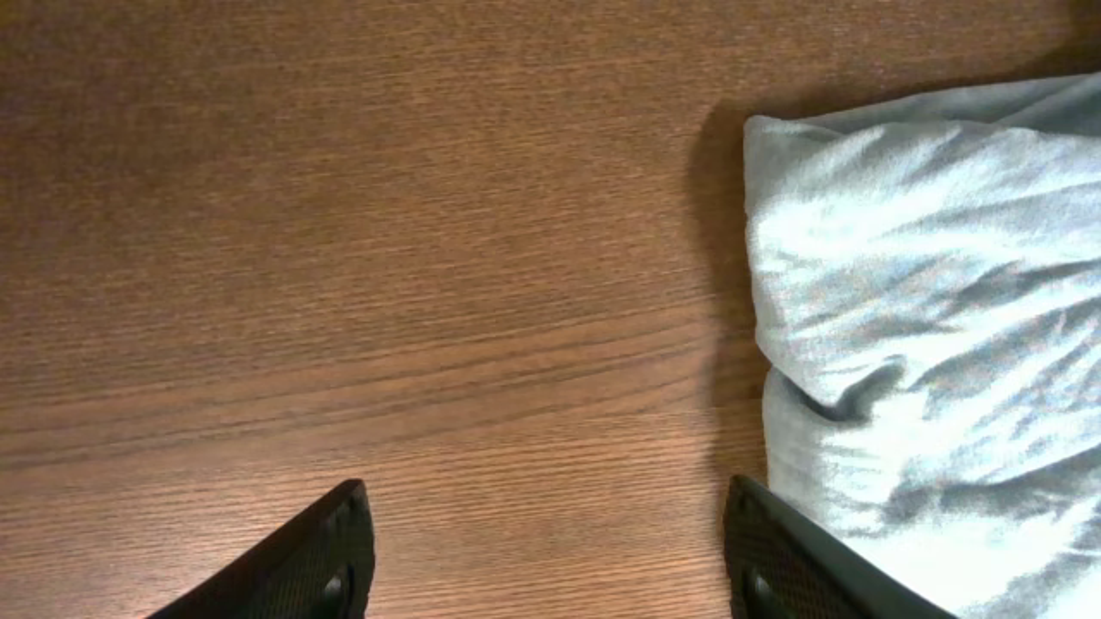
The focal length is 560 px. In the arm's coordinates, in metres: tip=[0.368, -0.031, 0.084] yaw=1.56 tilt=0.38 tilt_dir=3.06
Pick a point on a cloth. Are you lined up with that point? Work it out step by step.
Cloth: at (922, 196)
Spot straight below the gripper: (541, 389)
Error right in the picture ≈ 0.118 m
Error up in the picture ≈ 0.065 m
Picture right, in the arm's axes = (cos(yaw), sin(yaw)) = (cos(1.56), sin(1.56)) = (0.011, 1.000)
Picture up, in the arm's axes = (-sin(yaw), cos(yaw)) = (-1.000, 0.011)
Move = error right × picture right + error up × picture up = 0.118 × (0.011, 1.000) + 0.065 × (-1.000, 0.011) = (-0.064, 0.119) m
Target = tip + move = (0.368, -0.031) + (-0.064, 0.119) = (0.304, 0.088) m
Length of the move = √((-0.064)² + 0.119²) = 0.135 m
Lined up (within 0.02 m)? 0.135 ≥ 0.02, so no
